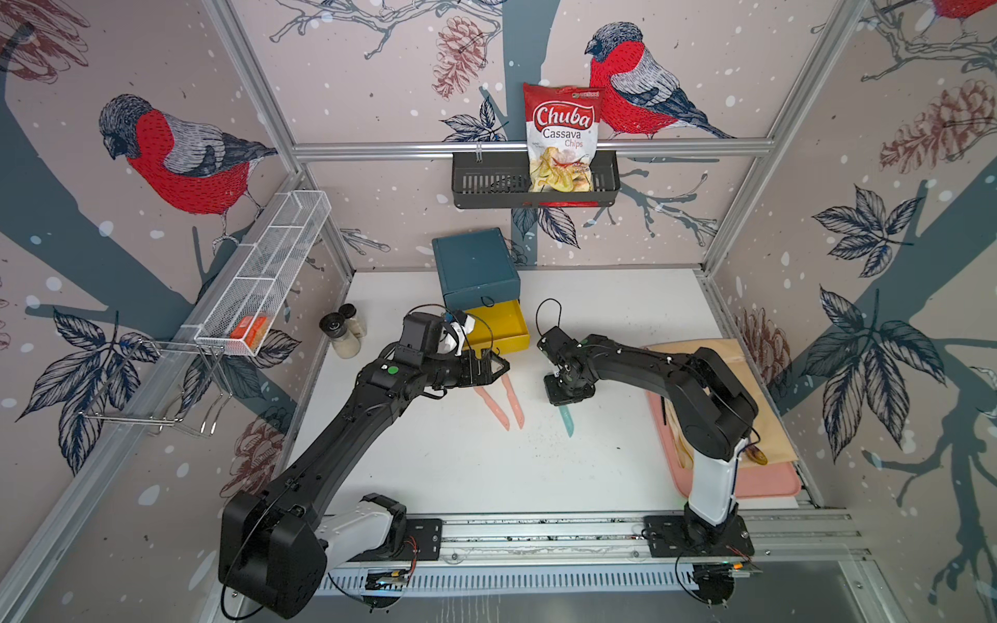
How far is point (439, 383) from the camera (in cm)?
66.7
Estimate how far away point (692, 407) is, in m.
0.497
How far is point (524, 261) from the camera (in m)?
1.265
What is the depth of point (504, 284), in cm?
89.7
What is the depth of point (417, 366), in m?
0.609
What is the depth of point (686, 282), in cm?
120.9
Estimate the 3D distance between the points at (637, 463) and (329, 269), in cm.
102.4
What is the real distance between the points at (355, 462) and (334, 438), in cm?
4.6
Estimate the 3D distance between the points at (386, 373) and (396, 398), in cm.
4.7
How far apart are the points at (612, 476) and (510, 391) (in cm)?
29.8
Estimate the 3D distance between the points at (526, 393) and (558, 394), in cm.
13.8
